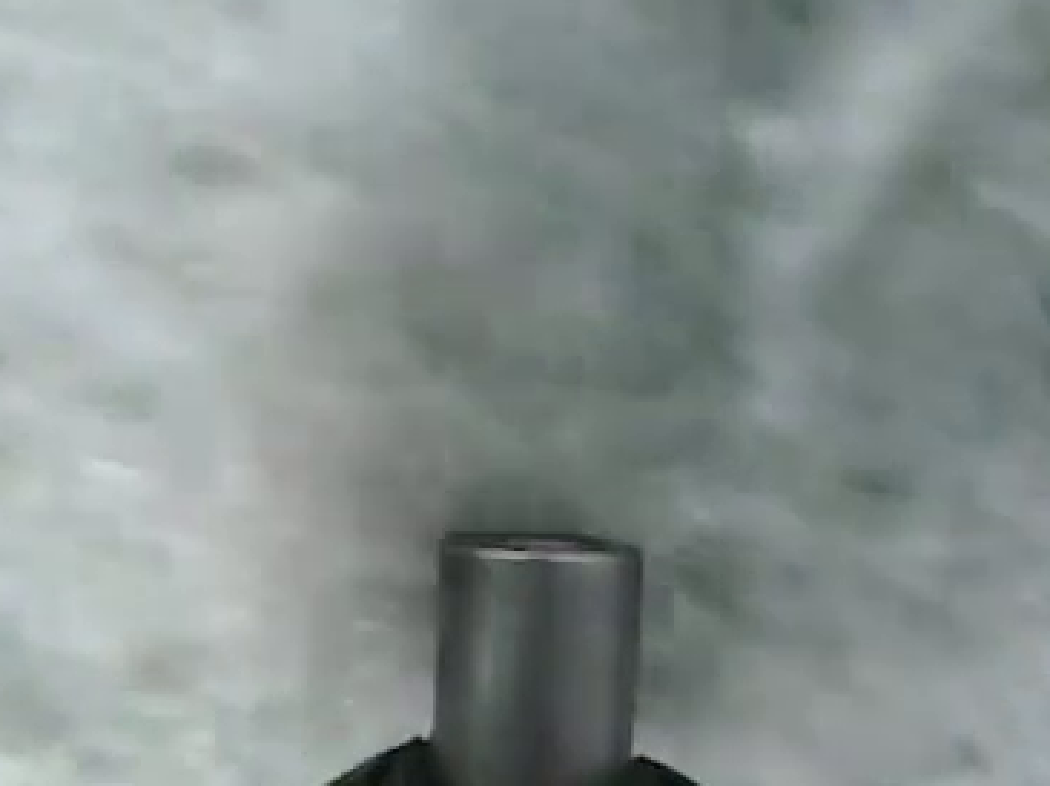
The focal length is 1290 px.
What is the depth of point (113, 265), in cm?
12.0
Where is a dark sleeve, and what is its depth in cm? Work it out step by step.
Location: (535, 687)
Opposite edges: (431, 734), (632, 744)
Size in pixels = sqrt((632 - 431)^2 + (744 - 734)^2) = 201 px
Real size: about 1.8 cm
Distance = focal length * real size / size in pixels = 1290 * 1.8 / 201 = 11.6 cm
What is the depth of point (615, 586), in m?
0.116
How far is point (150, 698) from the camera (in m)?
0.138
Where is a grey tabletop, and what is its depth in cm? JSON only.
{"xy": [10, 331], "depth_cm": 12.2}
